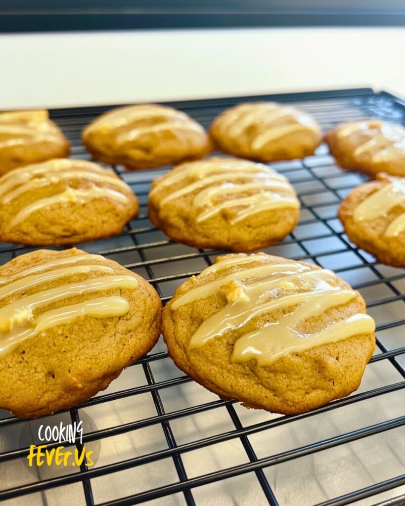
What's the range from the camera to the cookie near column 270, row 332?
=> 21.8 cm from the camera.
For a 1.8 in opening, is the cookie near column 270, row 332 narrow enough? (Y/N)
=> N
